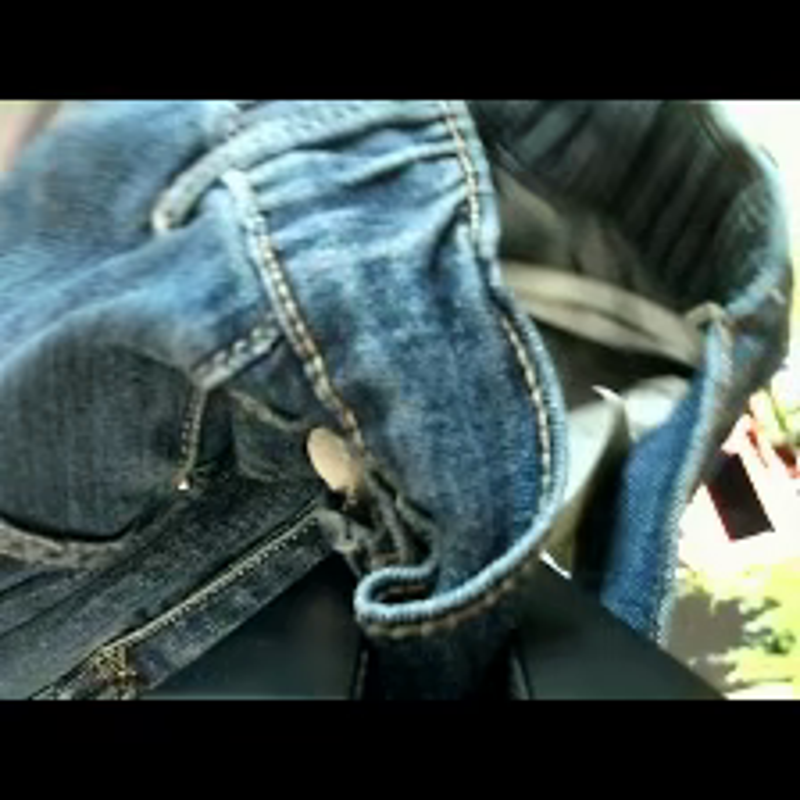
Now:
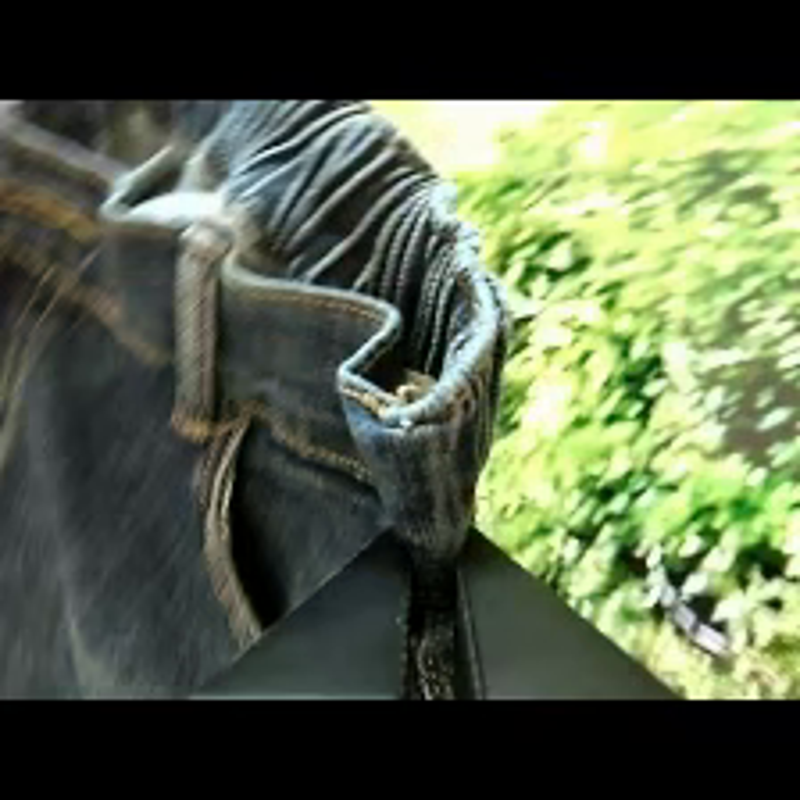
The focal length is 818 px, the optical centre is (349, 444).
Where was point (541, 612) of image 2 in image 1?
on the gripper
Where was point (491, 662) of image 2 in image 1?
on the gripper
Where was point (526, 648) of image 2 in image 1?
on the gripper
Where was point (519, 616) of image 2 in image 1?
on the gripper
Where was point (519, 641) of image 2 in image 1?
on the gripper
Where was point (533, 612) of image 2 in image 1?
on the gripper
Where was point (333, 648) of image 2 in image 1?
on the gripper
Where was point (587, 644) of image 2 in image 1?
on the gripper
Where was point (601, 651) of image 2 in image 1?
on the gripper
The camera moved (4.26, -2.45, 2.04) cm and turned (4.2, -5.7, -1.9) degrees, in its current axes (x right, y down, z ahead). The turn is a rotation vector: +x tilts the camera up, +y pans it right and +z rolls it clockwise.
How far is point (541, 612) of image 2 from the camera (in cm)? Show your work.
Same point in image 1: it moves with the camera, so can't triangulate
Depth by eye ≈ 11.9 cm
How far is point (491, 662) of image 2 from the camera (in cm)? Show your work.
Same point in image 1: it moves with the camera, so can't triangulate
Depth by eye ≈ 10.6 cm
